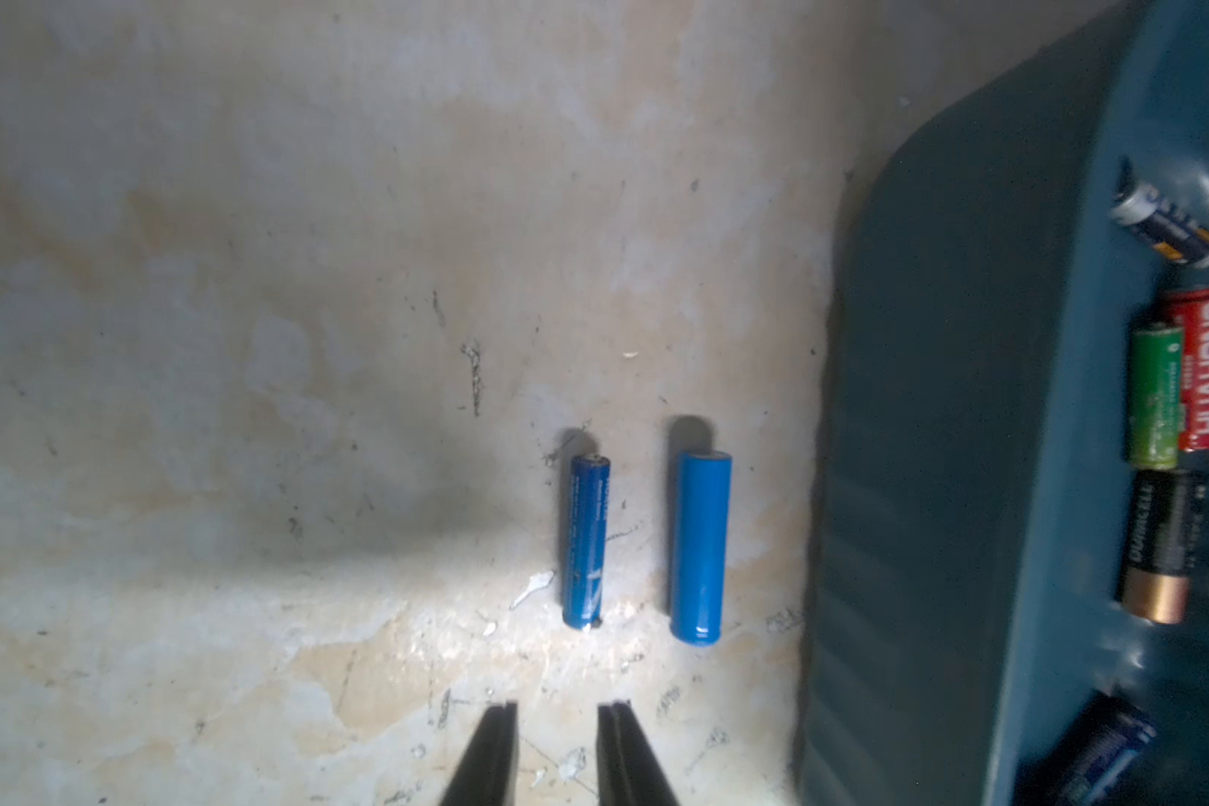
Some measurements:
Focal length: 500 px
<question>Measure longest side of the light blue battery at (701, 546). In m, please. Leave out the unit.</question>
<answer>0.049</answer>
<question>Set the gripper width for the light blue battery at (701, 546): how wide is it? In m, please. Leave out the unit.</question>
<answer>0.014</answer>
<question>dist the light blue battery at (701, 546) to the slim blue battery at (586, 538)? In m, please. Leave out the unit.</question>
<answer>0.030</answer>
